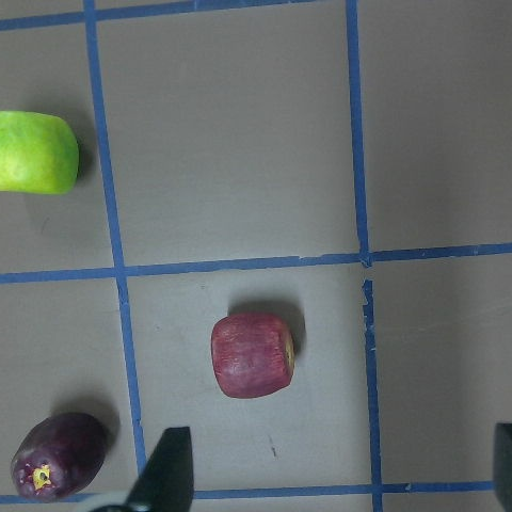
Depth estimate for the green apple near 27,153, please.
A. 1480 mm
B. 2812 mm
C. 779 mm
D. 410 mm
D
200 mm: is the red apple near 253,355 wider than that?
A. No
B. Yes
A
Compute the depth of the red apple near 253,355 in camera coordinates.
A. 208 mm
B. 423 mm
B
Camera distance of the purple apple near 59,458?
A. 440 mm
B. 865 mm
A
